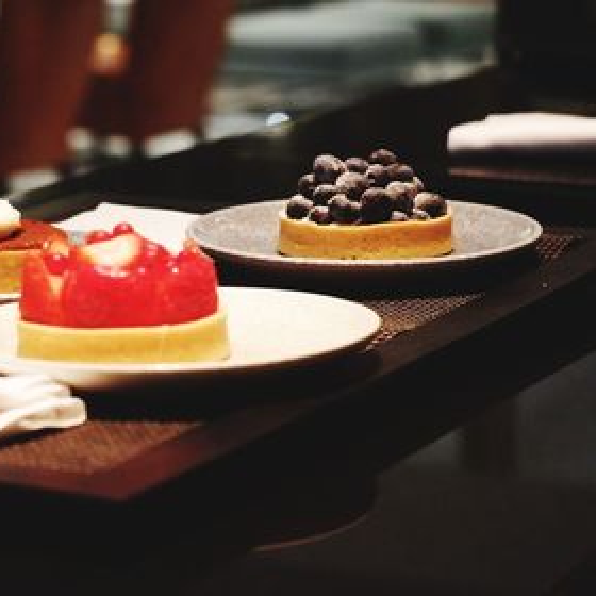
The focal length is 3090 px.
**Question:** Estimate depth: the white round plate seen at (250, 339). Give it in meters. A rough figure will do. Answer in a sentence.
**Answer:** It's 1.2 meters away.

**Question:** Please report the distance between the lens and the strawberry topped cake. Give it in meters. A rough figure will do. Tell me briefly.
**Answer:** 1.2 meters.

